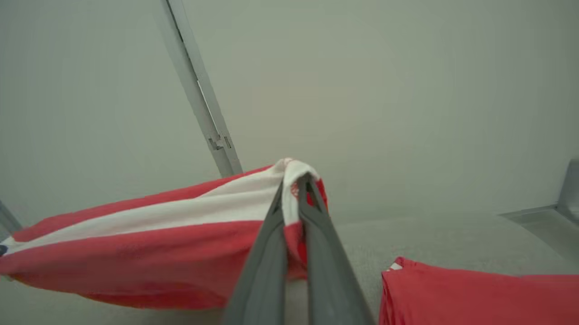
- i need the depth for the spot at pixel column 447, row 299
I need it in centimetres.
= 21.4
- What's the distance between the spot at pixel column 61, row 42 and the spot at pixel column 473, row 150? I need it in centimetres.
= 115.0
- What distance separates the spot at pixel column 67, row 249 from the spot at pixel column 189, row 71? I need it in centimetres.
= 53.5
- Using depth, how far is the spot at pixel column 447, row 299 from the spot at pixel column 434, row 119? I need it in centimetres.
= 48.5
